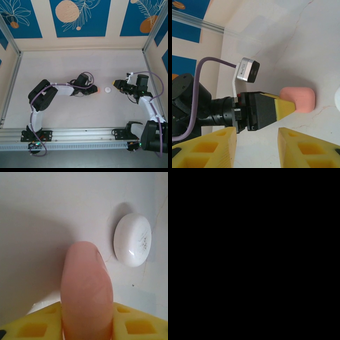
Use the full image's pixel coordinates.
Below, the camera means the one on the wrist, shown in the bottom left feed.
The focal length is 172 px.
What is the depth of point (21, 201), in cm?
8.5
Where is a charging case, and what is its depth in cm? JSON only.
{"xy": [86, 295], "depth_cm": 5.8}
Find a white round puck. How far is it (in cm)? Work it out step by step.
Location: (132, 240)
Edges: (130, 267), (134, 213)
Size in pixels = √((134 - 130)² + (267 - 213)²) = 54 px
Real size ≈ 4.7 cm
Distance = focal length × real size / size in pixels = 172 × 4.7 / 54 = 15.0 cm
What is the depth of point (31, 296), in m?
0.095
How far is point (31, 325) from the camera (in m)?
0.064
